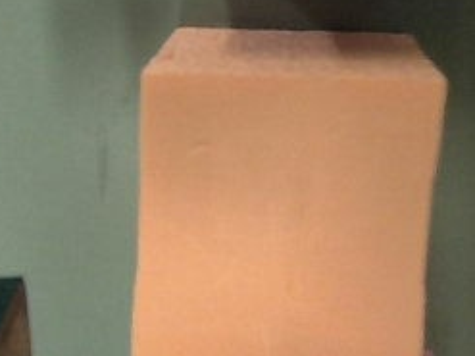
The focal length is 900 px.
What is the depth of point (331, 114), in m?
0.172
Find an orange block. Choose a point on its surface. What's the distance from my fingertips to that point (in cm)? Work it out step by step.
Where the fingertips would meet: at (297, 296), depth ≈ 15.9 cm
Orange block: at (291, 143), depth ≈ 17.3 cm
Forward = object depth - fingertip depth = 17.3 - 15.9 = 1.4 cm
Right of the fingertips ≈ 0.0 cm
Down from the fingertips ≈ -2.6 cm
Total distance = sqrt(forward^2 + right^2 + down^2) = sqrt(1.4^2 + 0.0^2 + (-2.6)^2) = 3.0 cm
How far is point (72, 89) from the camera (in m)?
0.233
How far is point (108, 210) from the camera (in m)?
0.240
